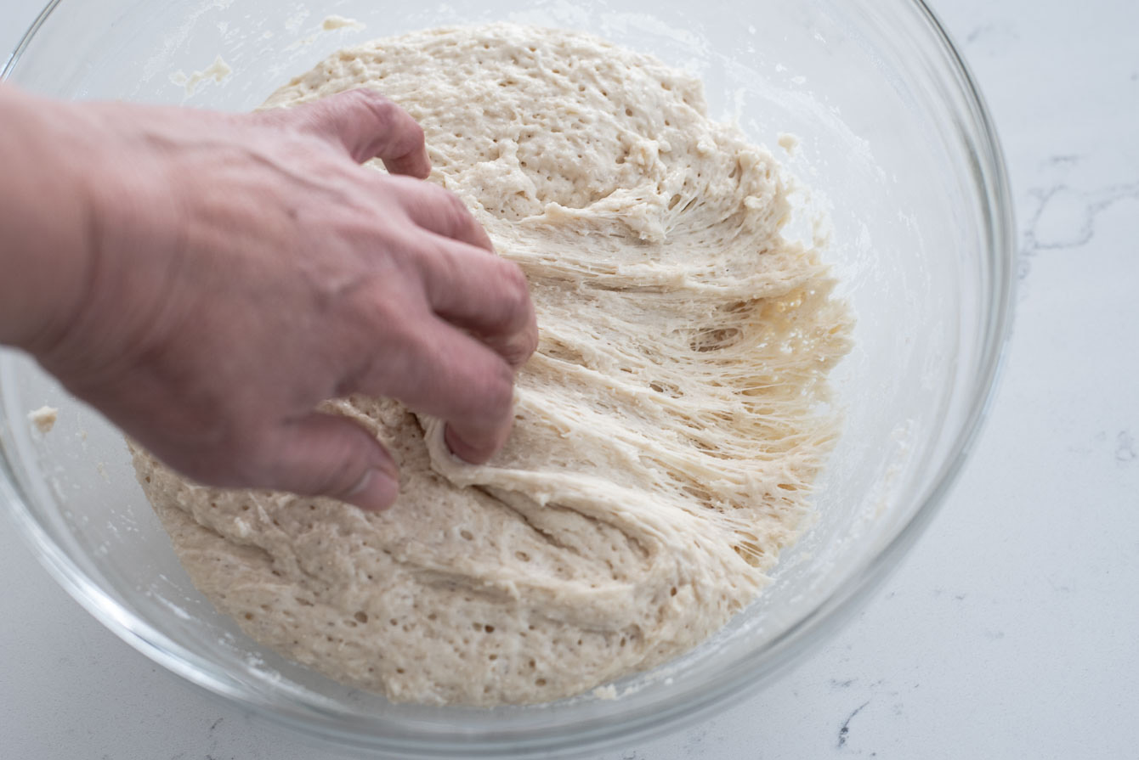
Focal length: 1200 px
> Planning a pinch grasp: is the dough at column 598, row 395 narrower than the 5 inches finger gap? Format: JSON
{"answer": false}
